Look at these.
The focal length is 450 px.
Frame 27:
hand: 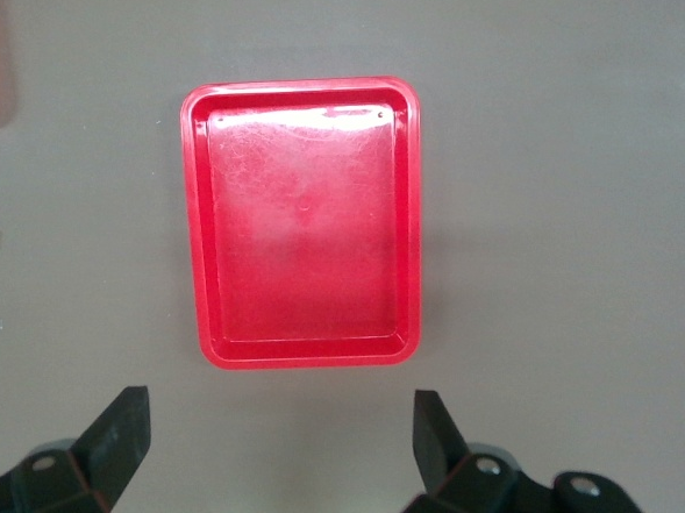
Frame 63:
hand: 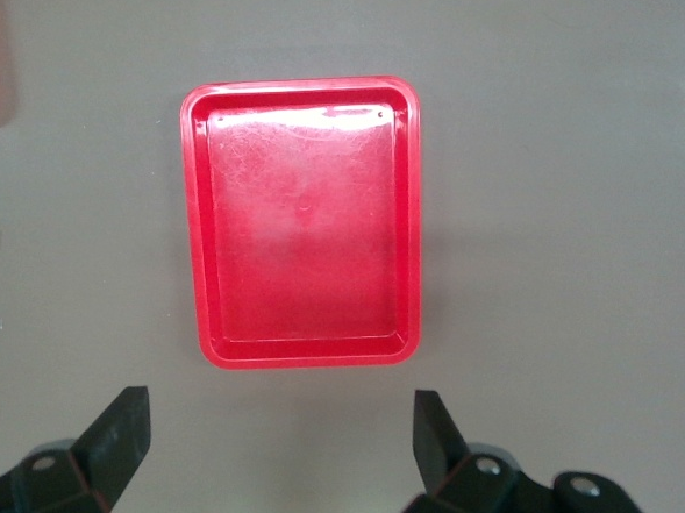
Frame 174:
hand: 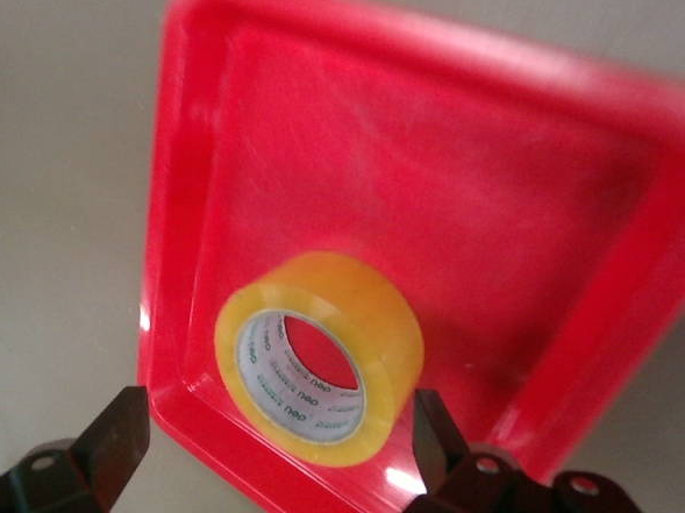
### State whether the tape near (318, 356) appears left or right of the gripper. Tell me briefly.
Hmm, right.

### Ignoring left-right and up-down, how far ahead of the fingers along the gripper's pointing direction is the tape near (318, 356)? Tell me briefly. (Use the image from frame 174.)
I'd say 128mm.

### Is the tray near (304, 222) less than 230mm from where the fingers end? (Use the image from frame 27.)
Nope

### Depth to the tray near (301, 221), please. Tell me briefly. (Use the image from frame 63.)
It's roughly 540mm from the lens.

